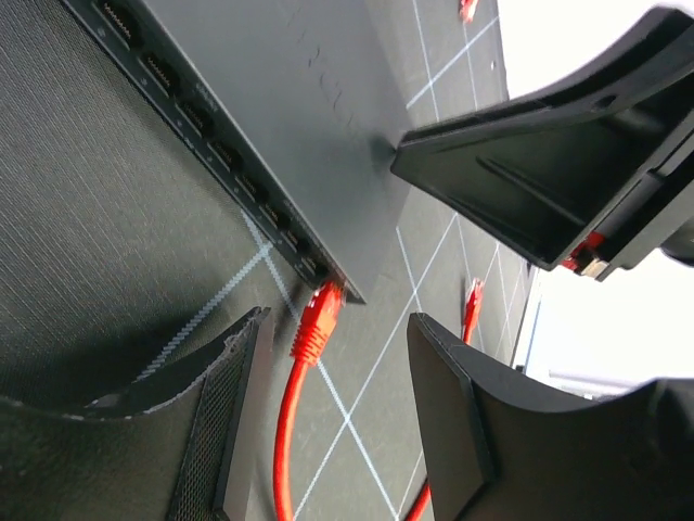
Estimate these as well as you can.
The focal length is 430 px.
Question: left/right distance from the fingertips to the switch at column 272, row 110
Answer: Left by 20 millimetres.

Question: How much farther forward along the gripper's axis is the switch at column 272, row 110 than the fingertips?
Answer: Approximately 41 millimetres.

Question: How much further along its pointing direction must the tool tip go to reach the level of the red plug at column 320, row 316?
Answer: Approximately 13 millimetres.

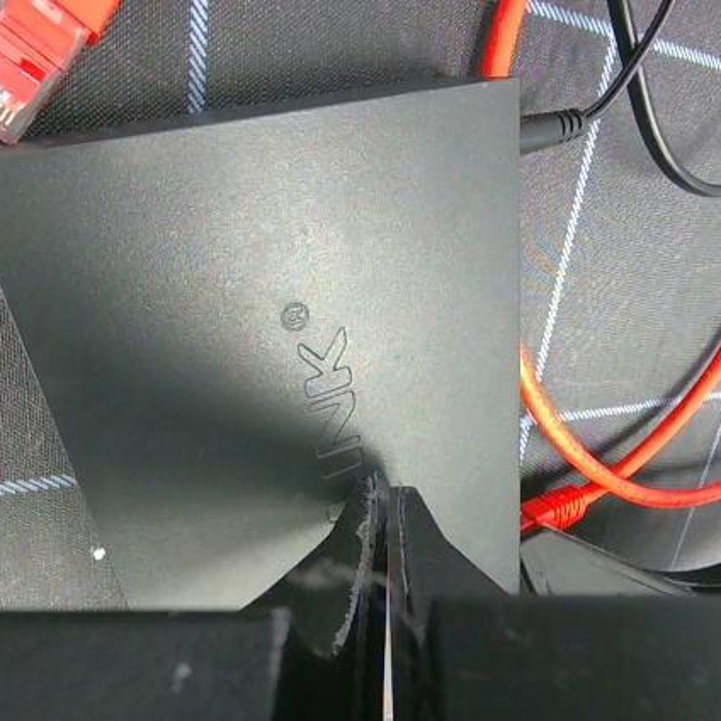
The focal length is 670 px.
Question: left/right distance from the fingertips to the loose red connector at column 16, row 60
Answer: Left by 52 millimetres.

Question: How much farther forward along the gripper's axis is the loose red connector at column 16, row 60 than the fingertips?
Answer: Approximately 18 millimetres.

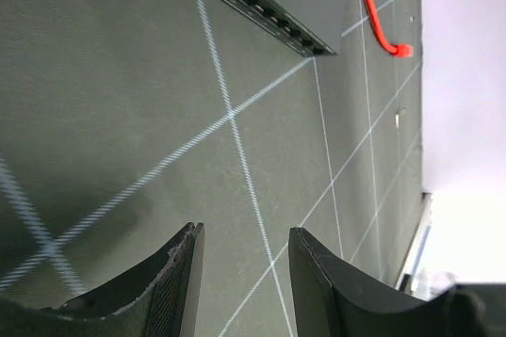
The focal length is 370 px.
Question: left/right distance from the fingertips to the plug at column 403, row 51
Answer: Right by 178 millimetres.

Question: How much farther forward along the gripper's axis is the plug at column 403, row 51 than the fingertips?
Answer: Approximately 307 millimetres.

